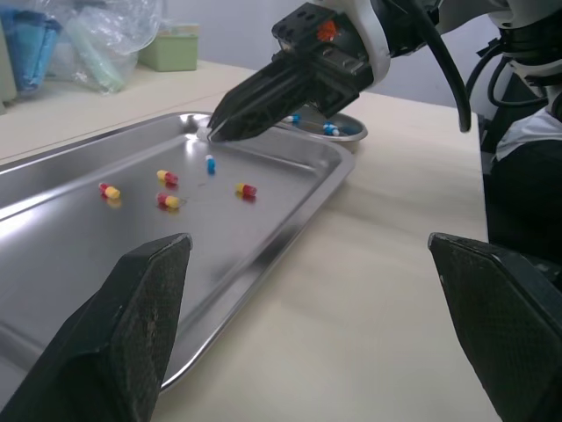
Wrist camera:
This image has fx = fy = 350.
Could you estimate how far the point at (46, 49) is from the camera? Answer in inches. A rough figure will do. The camera is 17 in from the point at (46, 49).
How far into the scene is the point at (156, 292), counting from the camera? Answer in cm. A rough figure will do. Roughly 7 cm from the viewpoint.
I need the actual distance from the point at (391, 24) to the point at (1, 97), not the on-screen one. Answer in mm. I'd say 441 mm.
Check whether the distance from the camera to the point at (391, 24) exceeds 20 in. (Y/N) N
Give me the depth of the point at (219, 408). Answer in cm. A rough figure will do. Depth: 14 cm.
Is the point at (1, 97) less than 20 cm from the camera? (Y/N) N
